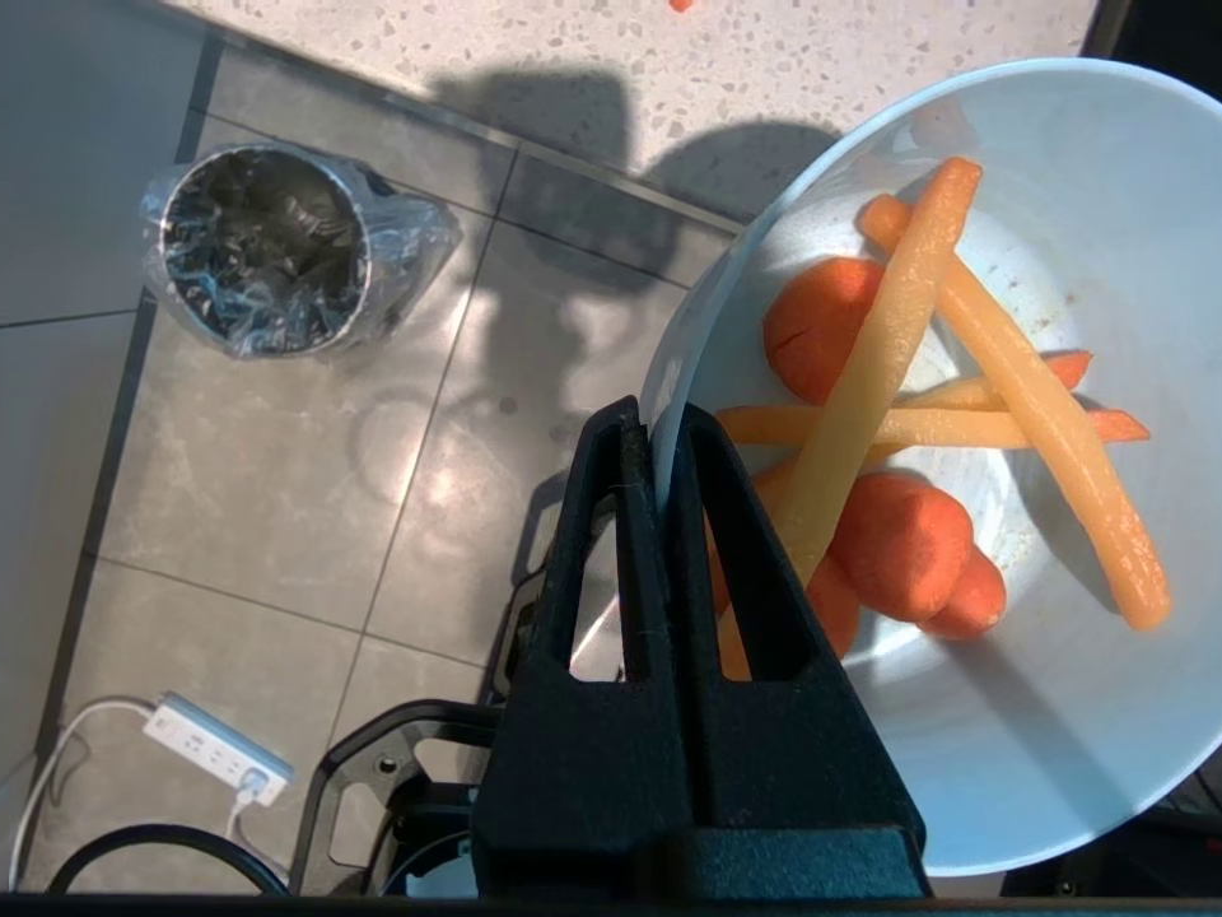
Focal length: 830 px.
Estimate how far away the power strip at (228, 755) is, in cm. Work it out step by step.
Actual span: about 20.7 cm
Opposite edges: (154, 710), (283, 788)
Apparent span = sqrt((283 - 154)^2 + (788 - 710)^2) = 151 px
Depth = focal length * actual span / apparent span = 830 * 20.7 / 151 = 113.8 cm
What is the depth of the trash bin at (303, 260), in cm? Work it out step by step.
Actual span: about 18.7 cm
Opposite edges: (297, 144), (309, 354)
Apparent span = sqrt((309 - 297)^2 + (354 - 144)^2) = 210 px
Depth = focal length * actual span / apparent span = 830 * 18.7 / 210 = 73.9 cm
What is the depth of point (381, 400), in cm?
108.6
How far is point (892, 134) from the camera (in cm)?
12.4
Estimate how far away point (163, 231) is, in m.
0.751
